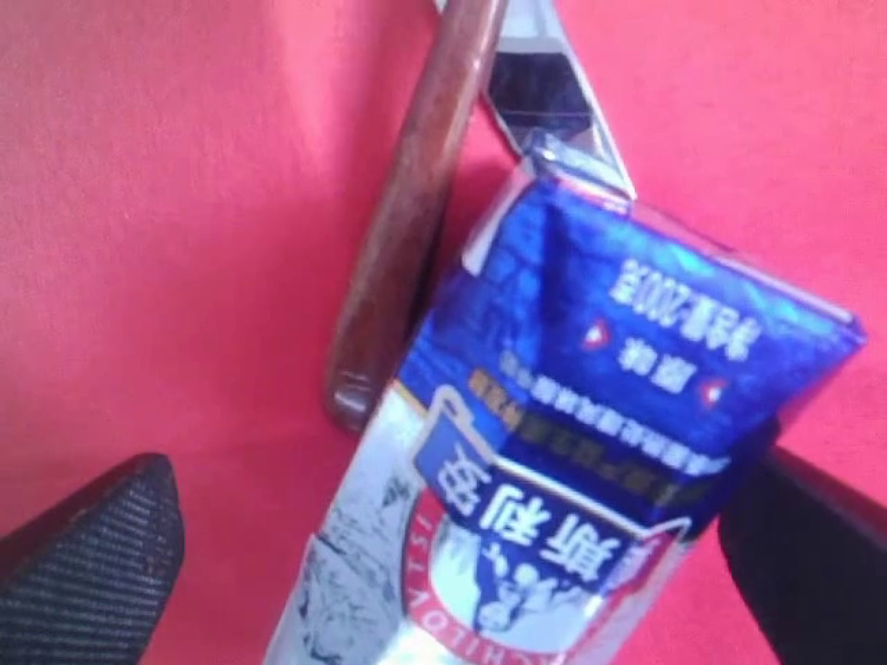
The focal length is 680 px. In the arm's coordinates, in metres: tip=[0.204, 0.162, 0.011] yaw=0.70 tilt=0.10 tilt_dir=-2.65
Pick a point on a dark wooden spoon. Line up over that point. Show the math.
Dark wooden spoon: at (416, 207)
Going straight down, the gripper lands at: (449, 496)
Offset right in the image ≈ -0.008 m
Offset up in the image ≈ 0.049 m
Image right, in the arm's axes = (cos(yaw), sin(yaw)) = (cos(0.70), sin(0.70)) = (0.765, 0.644)
Image up, in the arm's axes = (-sin(yaw), cos(yaw)) = (-0.644, 0.765)
Move = offset right * image right + offset up * image up = -0.008 * (0.765, 0.644) + 0.049 * (-0.644, 0.765) = (-0.038, 0.032) m
Target = tip + move = (0.204, 0.162) + (-0.038, 0.032) = (0.166, 0.194) m
Length of the move = sqrt((-0.038)^2 + 0.032^2) = 0.050 m
Lined up already (within 0.02 m)? 0.050 >= 0.02, so no
